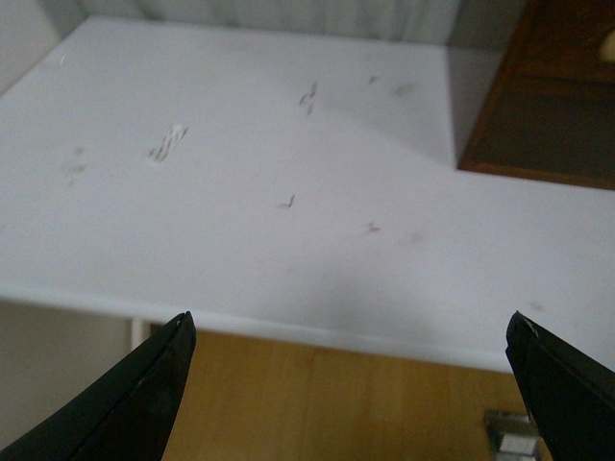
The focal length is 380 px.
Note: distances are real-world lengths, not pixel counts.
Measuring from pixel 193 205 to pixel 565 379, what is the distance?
36.4 cm

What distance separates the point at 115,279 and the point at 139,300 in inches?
1.34

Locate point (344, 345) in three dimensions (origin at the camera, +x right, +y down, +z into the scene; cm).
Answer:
(3.0, 8.7, 30.7)

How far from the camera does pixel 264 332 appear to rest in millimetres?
312

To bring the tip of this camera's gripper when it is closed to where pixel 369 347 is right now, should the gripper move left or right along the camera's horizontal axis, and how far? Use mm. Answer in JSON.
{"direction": "right", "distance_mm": 41}

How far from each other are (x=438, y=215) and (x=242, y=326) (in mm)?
220

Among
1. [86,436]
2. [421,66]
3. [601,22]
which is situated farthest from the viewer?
[421,66]

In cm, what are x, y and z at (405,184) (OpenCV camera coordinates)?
(10.6, -5.5, 41.4)

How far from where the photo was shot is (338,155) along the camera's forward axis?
0.447m

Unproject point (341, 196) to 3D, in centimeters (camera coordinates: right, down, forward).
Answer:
(3.6, -4.2, 40.3)

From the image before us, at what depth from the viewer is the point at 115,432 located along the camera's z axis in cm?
6.7

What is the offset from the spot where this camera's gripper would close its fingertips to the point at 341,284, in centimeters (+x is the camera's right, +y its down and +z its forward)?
(2.1, 2.1, 23.5)

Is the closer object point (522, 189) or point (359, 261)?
point (359, 261)

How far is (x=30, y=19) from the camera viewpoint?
53.0cm

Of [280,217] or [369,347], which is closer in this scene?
[369,347]

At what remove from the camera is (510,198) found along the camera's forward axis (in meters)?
0.400

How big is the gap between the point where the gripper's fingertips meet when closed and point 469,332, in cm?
24.8

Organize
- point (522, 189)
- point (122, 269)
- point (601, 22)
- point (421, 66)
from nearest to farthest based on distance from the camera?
point (601, 22)
point (122, 269)
point (522, 189)
point (421, 66)

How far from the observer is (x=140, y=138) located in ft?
1.515

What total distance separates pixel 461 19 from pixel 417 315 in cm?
43.8

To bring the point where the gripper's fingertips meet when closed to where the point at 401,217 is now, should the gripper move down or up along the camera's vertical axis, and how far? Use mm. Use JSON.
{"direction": "up", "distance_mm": 40}

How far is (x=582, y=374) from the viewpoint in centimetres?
7.6

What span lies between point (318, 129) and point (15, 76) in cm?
42.7

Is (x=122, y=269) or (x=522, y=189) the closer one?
(x=122, y=269)

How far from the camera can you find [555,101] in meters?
0.325

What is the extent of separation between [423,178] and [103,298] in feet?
1.103

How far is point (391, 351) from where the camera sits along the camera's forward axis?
0.992ft
